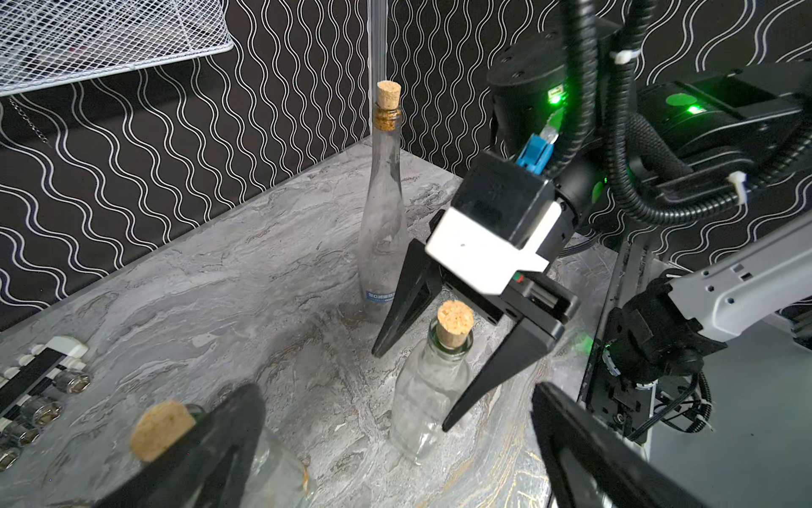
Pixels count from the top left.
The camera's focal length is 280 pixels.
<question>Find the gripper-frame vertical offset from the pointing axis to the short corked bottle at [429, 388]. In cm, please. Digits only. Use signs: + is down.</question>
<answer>10.3</answer>
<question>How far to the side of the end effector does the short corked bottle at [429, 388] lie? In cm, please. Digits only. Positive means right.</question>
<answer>2.2</answer>
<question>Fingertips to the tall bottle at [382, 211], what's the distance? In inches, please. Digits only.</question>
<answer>9.9</answer>
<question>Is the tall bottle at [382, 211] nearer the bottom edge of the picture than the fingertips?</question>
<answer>no</answer>
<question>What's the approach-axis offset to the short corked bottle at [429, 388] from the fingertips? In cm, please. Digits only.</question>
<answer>8.2</answer>
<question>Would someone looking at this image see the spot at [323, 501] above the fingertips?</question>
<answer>no</answer>
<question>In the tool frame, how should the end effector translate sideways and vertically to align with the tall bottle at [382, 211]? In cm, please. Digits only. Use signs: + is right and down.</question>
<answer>-2.1, 3.4</answer>
